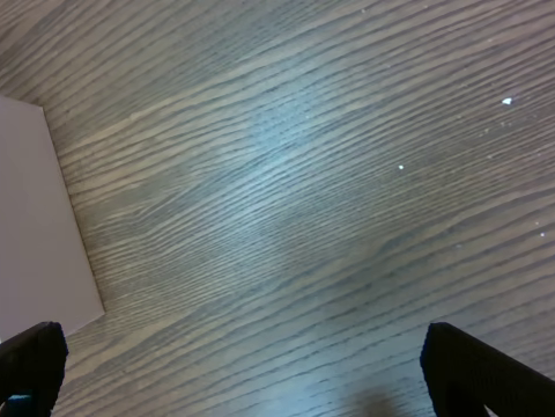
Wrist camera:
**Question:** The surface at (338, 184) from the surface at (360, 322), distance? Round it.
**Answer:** 10 cm

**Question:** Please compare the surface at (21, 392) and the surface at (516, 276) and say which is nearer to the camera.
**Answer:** The surface at (21, 392)

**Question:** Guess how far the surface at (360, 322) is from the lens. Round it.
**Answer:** 28 cm

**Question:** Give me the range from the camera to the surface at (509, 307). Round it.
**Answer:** 27 cm

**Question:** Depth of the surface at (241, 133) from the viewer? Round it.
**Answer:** 28 cm

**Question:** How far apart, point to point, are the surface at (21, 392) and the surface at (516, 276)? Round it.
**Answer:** 29 cm

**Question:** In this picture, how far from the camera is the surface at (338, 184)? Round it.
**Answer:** 28 cm

